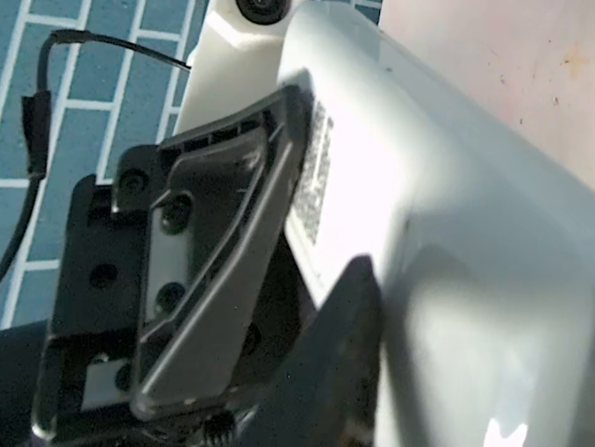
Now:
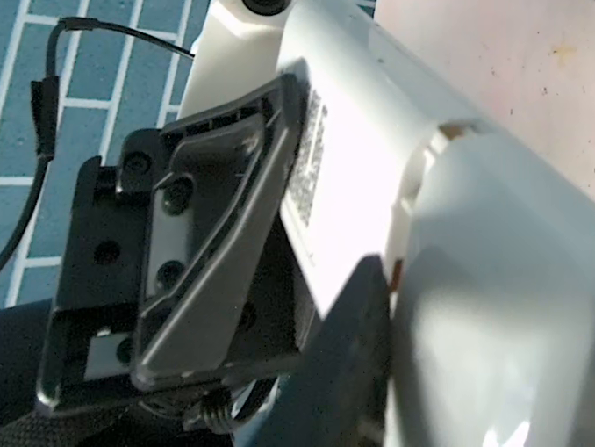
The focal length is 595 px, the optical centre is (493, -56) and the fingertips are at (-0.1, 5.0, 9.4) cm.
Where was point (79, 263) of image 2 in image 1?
[74, 288]
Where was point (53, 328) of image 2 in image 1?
[48, 356]
